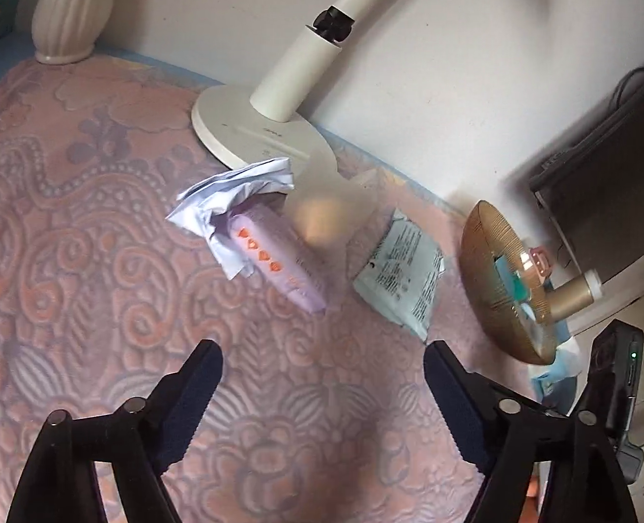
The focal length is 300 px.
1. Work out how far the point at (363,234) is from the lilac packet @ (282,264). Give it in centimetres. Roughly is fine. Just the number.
13
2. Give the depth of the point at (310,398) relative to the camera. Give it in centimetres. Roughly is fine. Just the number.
18
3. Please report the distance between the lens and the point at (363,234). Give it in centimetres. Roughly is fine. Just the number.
29
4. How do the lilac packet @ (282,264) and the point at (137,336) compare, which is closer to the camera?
point at (137,336)
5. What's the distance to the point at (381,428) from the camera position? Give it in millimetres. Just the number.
195
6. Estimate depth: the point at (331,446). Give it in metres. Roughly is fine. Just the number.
0.17
